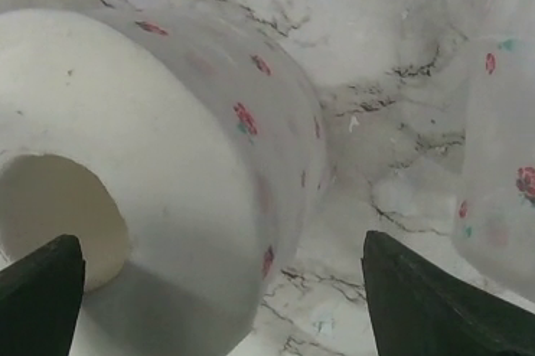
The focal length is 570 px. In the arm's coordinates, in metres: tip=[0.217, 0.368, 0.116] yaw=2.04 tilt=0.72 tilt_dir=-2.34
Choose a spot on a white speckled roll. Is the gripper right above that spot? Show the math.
White speckled roll: at (116, 183)
Going straight down, the gripper lands at: (220, 246)
Gap right in the image ≈ -0.022 m
Gap up in the image ≈ 0.018 m
Image right, in the arm's axes = (cos(yaw), sin(yaw)) = (cos(2.04), sin(2.04)) = (-0.452, 0.892)
Image up, in the arm's axes = (-sin(yaw), cos(yaw)) = (-0.892, -0.452)
Move = gap right × image right + gap up × image up = -0.022 × (-0.452, 0.892) + 0.018 × (-0.892, -0.452) = (-0.006, -0.028) m
New position = tip + move = (0.217, 0.368) + (-0.006, -0.028) = (0.211, 0.340) m
Length of the move = √((-0.006)² + (-0.028)²) = 0.029 m
Lined up (within 0.02 m)? 0.029 ≥ 0.02, so no
